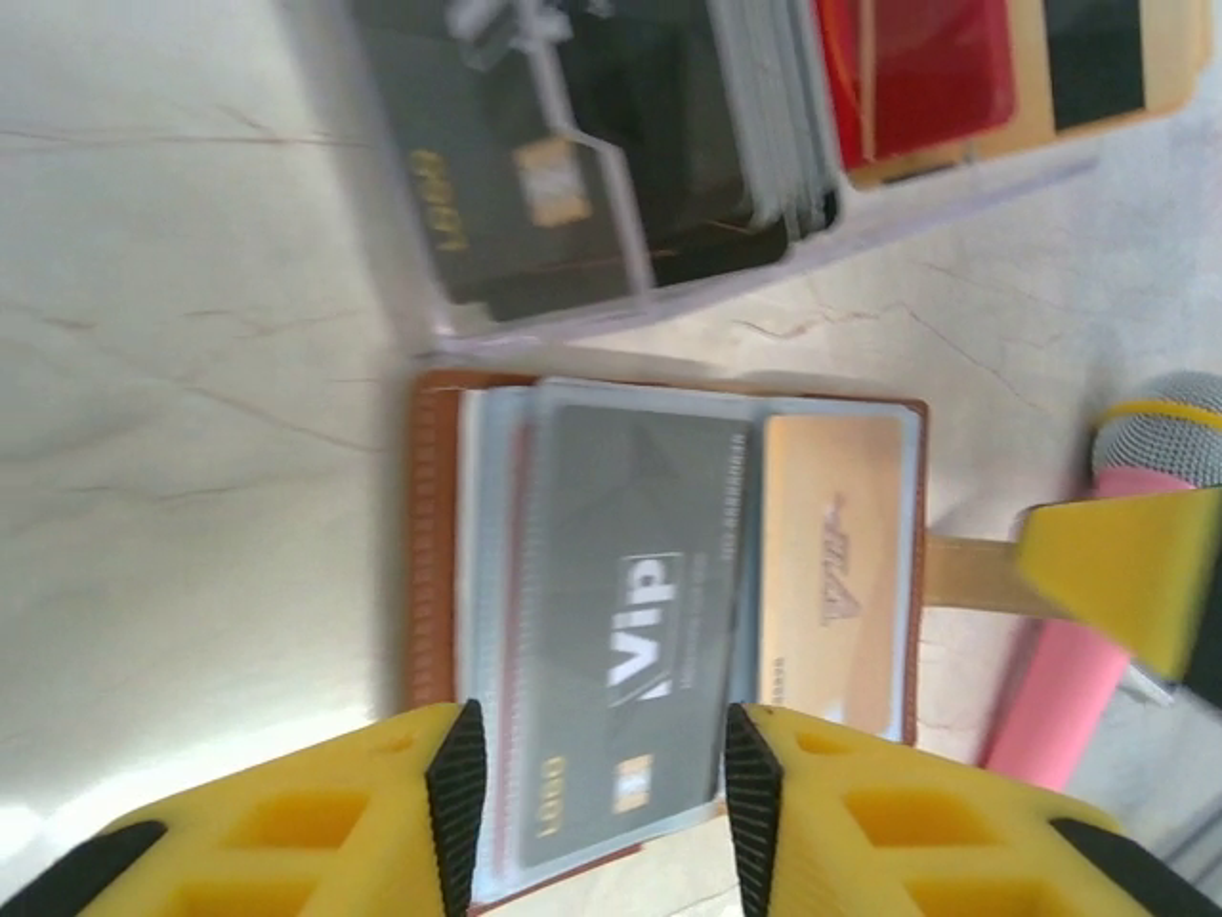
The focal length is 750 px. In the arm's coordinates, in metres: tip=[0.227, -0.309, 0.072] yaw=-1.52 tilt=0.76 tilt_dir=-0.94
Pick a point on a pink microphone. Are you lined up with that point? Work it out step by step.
Pink microphone: at (1159, 438)
Spot straight below the gripper: (437, 652)
Error right in the image ≈ 0.260 m
Error up in the image ≈ 0.030 m
Image right, in the arm's axes = (cos(yaw), sin(yaw)) = (cos(-1.52), sin(-1.52)) = (0.051, -0.999)
Image up, in the arm's axes = (-sin(yaw), cos(yaw)) = (0.999, 0.051)
Move = error right * image right + error up * image up = 0.260 * (0.051, -0.999) + 0.030 * (0.999, 0.051) = (0.043, -0.258) m
New position = tip + move = (0.227, -0.309) + (0.043, -0.258) = (0.270, -0.567) m
Distance to move = sqrt(0.043^2 + (-0.258)^2) = 0.262 m
Lined up (within 0.02 m)? 0.262 >= 0.02, so no
